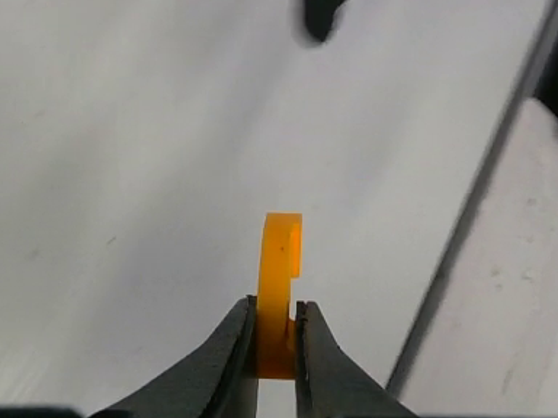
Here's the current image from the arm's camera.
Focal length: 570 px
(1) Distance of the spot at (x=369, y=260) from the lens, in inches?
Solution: 15.2
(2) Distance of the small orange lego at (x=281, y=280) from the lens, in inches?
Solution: 5.3
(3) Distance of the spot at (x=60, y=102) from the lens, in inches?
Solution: 12.5
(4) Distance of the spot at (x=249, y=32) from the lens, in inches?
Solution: 14.6
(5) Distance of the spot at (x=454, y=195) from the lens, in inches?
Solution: 16.7
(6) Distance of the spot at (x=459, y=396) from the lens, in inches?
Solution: 15.6
